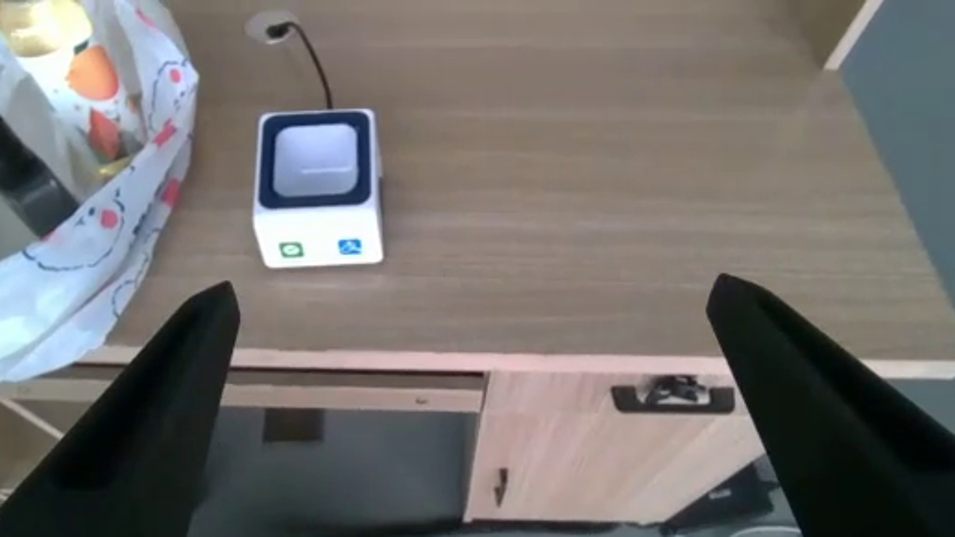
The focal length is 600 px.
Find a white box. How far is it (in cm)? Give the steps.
Pixel: (316, 194)
Edge pixels: (313, 111), (320, 266)
Apparent size = sqrt((320 - 313)**2 + (266 - 111)**2) = 155 px
True size ~ 12.4 cm
Distance = focal length * true size / apparent size = 600 * 12.4 / 155 = 48.0 cm
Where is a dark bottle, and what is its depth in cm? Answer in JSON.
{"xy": [8, 165], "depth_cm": 40.2}
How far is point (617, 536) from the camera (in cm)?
107.5
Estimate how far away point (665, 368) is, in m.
0.460
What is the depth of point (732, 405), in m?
0.528
